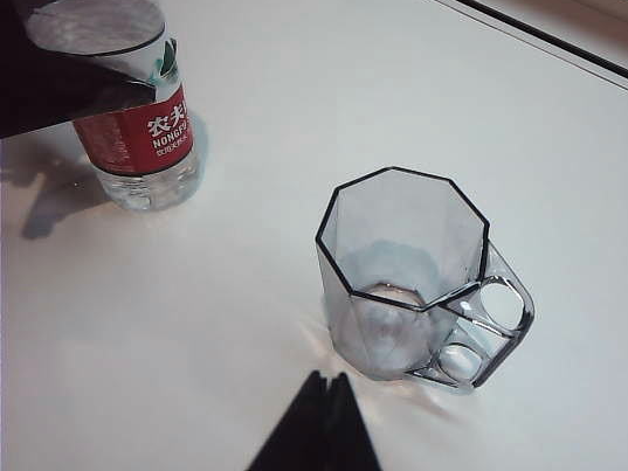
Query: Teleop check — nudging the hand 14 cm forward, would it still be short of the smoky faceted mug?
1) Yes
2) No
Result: 1) Yes
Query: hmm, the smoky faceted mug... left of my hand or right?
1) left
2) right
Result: 2) right
